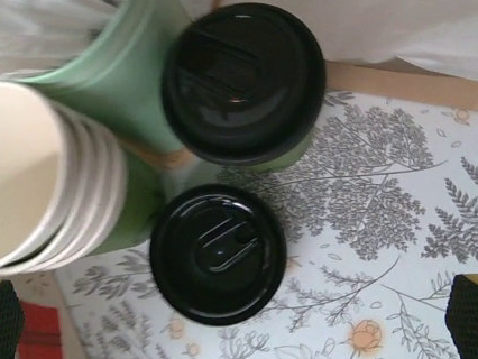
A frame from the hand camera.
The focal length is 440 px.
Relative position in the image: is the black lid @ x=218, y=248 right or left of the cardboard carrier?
Left
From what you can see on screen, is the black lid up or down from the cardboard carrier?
Down
